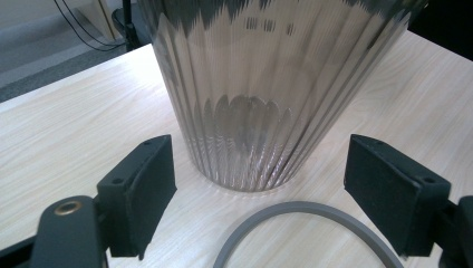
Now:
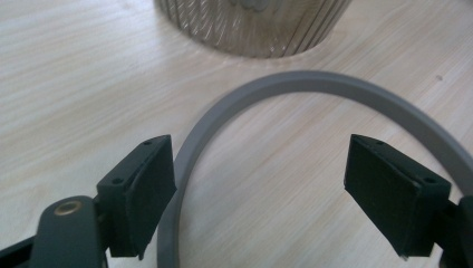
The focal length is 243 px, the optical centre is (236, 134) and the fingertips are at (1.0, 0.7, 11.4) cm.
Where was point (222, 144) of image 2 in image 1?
[236, 258]
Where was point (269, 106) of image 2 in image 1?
[264, 227]
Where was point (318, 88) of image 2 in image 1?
[296, 209]
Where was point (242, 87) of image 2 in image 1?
[248, 214]
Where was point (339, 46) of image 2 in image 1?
[312, 170]
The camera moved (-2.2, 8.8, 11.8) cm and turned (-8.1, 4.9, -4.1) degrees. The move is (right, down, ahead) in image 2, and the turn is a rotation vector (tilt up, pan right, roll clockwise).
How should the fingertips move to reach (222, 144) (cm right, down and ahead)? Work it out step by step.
In image 1: (236, 258)
Lens distortion: small
Without the rotation = (236, 258) rotated by (8.1, -4.9, 4.1) degrees = (209, 217)
Shift in y = 217 - 144 = 73 px
Pixels from centre = 217 - 134 = 83 px
Depth = (focal length · move down - pixels from centre · move ahead) / shift = (243 · 8.8 - 83 · 11.8) / 73 = (2138.4 - 979.4) / 73 = 1159 / 73 = 15.9 cm
Right of the camera = (x - centre x) · depth / focal length = (222 - 236) · 15.9 / 243 = -0.9 cm
Down from the camera = (y - centre y) · depth / focal length = (144 - 134) · 15.9 / 243 = 0.7 cm
From the fingertips = (right, down, depth) - fingertips = (-0.9, 0.7, 15.9) - (1.0, 0.7, 11.4) = (-1.9, 0.0, 4.5) cm
Between the fingers? no
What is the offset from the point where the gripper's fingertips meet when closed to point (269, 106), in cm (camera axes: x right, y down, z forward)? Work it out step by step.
In image 1: (264, 227)
Lens distortion: small
Without the rotation = (264, 227) rotated by (8.1, -4.9, 4.1) degrees = (237, 190)
Shift in y = 190 - 106 = 84 px
Pixels from centre = 190 - 134 = 56 px
Depth = (focal length · move down - pixels from centre · move ahead) / shift = (243 · 8.8 - 56 · 11.8) / 84 = (2138.4 - 660.8) / 84 = 1477.6 / 84 = 17.6 cm
Right of the camera = (x - centre x) · depth / focal length = (269 - 236) · 17.6 / 243 = 2.4 cm
Down from the camera = (y - centre y) · depth / focal length = (106 - 134) · 17.6 / 243 = -2.0 cm
From the fingertips = (right, down, depth) - fingertips = (2.4, -2.0, 17.6) - (1.0, 0.7, 11.4) = (1.4, -2.7, 6.2) cm
Between the fingers? no
